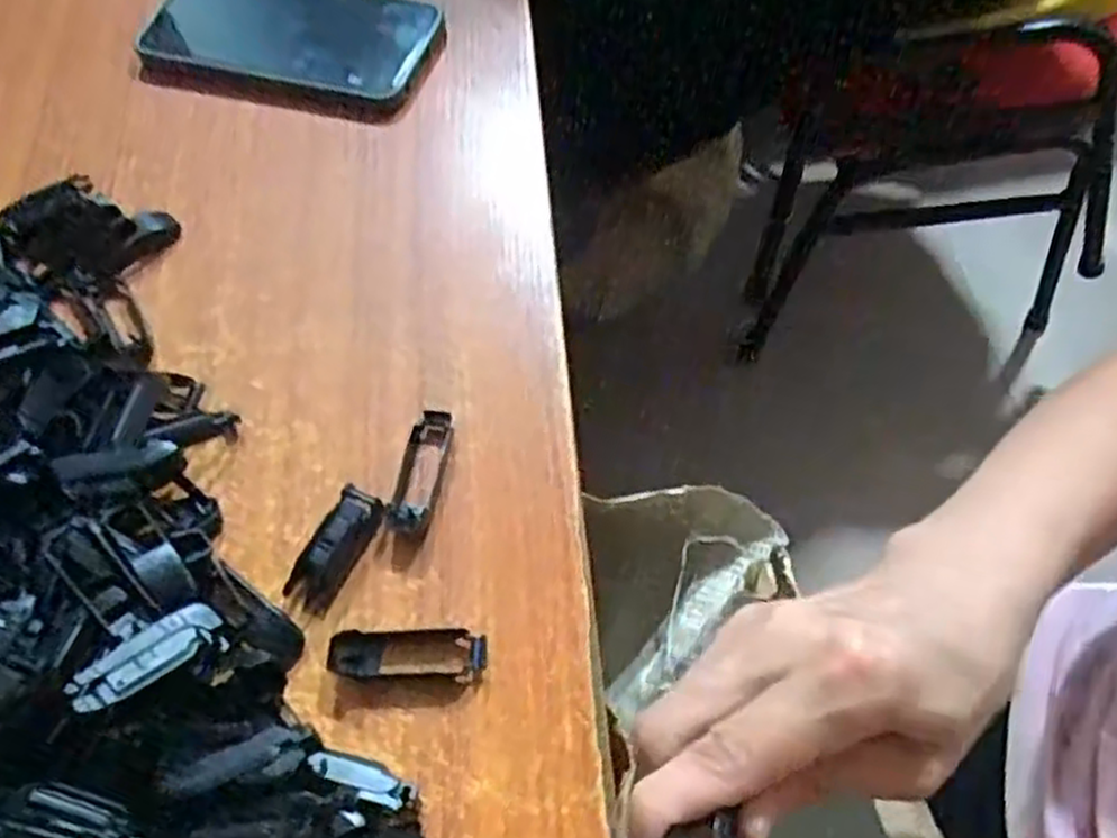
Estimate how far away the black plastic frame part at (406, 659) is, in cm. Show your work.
Endpoints: (328, 651), (487, 657)
Physical span ≈ 5.8 cm
Span in pixels = sqrt((487 - 328)^2 + (657 - 651)^2) = 159 px
Focal length ≈ 890 px
Depth = focal length * physical span / span in pixels = 890 * 5.8 / 159 = 32.5 cm
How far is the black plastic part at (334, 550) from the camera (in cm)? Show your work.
Endpoints: (376, 497), (304, 610)
Physical span ≈ 5.2 cm
Span in pixels = sqrt((376 - 304)^2 + (610 - 497)^2) = 134 px
Depth = focal length * physical span / span in pixels = 890 * 5.2 / 134 = 34.5 cm
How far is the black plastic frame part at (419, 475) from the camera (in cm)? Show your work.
Endpoints: (442, 410), (402, 537)
Physical span ≈ 5.4 cm
Span in pixels = sqrt((442 - 402)^2 + (537 - 410)^2) = 133 px
Depth = focal length * physical span / span in pixels = 890 * 5.4 / 133 = 36.1 cm
